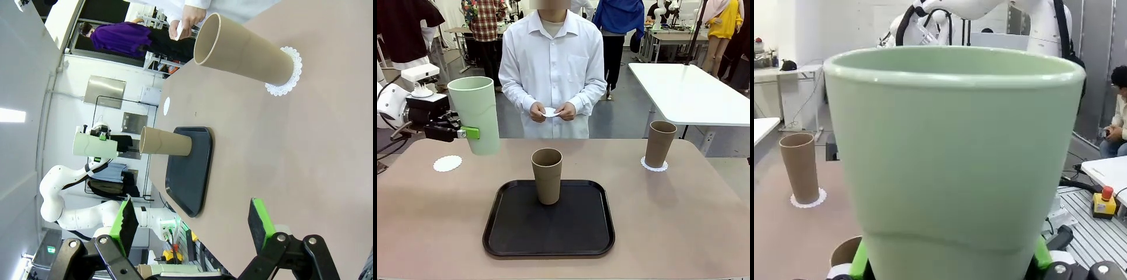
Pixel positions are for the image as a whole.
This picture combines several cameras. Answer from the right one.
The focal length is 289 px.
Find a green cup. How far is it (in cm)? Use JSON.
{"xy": [951, 172], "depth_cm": 6.1}
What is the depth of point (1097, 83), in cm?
312.6
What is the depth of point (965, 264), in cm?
7.6
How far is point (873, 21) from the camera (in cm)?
426.2
